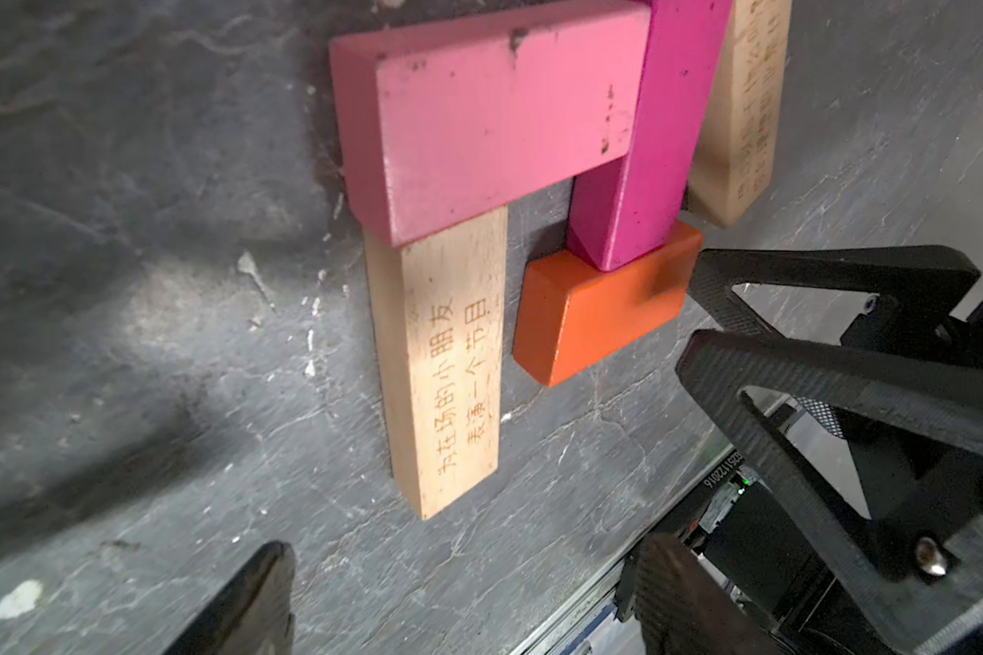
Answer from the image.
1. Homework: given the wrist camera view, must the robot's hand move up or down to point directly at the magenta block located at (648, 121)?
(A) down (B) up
(B)
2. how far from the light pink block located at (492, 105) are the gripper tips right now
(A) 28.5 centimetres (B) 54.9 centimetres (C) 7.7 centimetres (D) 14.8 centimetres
(C)
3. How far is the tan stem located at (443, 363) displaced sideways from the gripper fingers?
0.5 centimetres left.
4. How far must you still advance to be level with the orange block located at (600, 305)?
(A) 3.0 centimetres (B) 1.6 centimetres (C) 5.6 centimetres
(C)
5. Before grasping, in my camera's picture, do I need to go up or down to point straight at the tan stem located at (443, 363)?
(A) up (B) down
(A)
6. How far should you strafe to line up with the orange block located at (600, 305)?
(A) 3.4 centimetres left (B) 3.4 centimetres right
(B)
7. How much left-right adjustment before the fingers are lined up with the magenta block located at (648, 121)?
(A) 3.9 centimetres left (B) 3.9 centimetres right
(B)
